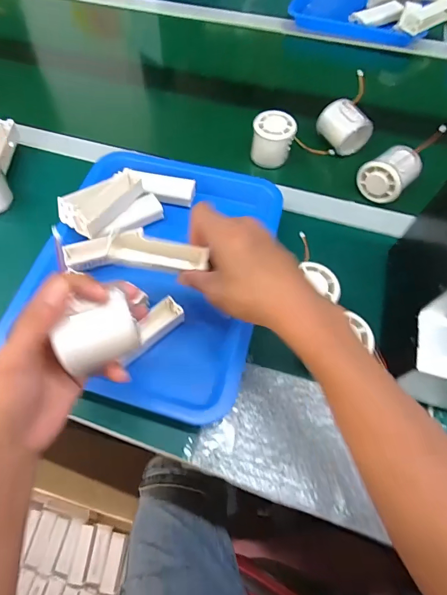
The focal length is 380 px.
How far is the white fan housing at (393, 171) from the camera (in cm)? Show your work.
Edge pixels: (360, 193), (420, 157)
Physical span ≈ 9.3 cm
Span in the image = √((420 - 360)² + (193 - 157)²) = 70 px
Depth = focal length · physical span / span in the image = 380 · 9.3 / 70 = 50.5 cm
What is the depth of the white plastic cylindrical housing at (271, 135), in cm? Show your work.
Edge pixels: (273, 109), (273, 169)
Physical span ≈ 8.7 cm
Span in the image = 169 - 109 = 60 px
Depth = focal length · physical span / span in the image = 380 · 8.7 / 60 = 55.1 cm
